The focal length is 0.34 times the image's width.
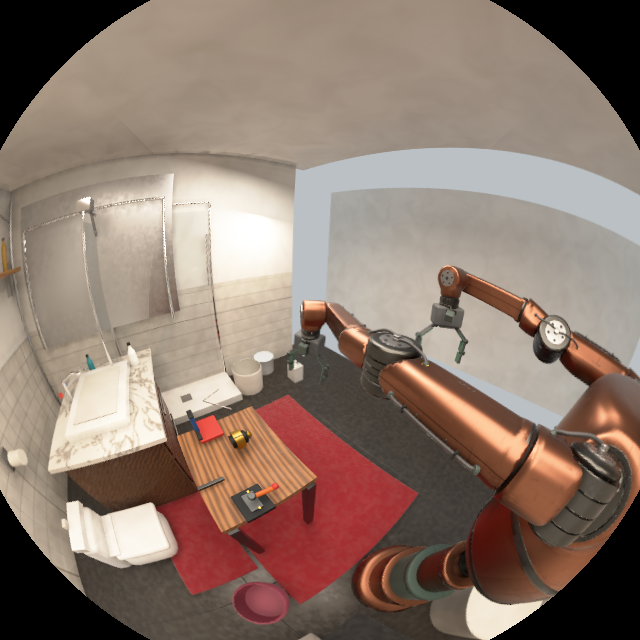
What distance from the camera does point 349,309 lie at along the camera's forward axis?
14.705 feet

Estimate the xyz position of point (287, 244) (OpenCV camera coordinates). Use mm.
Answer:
(-419, -974, 2680)

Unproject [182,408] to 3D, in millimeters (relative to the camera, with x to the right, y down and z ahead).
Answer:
(-1488, 958, 1903)

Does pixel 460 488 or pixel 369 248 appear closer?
pixel 460 488

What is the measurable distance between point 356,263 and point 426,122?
314.5 centimetres

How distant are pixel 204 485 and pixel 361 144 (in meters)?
2.667

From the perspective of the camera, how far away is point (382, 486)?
135.8 cm

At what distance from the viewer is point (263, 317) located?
2794mm

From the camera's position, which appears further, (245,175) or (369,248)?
(369,248)

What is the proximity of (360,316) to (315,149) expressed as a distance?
124.67 inches

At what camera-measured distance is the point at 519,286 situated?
2.022 m

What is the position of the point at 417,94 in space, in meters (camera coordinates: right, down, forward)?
(0.541, -1.252, 0.651)

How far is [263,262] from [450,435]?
2.619 meters

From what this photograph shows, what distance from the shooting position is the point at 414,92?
2.101ft

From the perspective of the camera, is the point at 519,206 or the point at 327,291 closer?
the point at 519,206

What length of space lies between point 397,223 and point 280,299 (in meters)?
2.263

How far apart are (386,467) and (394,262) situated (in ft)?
9.964

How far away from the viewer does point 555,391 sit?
168.6 centimetres

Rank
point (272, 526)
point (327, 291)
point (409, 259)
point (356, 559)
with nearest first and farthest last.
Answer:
point (356, 559), point (272, 526), point (409, 259), point (327, 291)

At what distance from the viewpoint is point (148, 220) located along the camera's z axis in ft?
4.694

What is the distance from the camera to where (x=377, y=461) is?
162.6cm

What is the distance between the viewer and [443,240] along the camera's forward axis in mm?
2725

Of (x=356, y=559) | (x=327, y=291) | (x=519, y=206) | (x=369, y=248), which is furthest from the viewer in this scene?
(x=327, y=291)
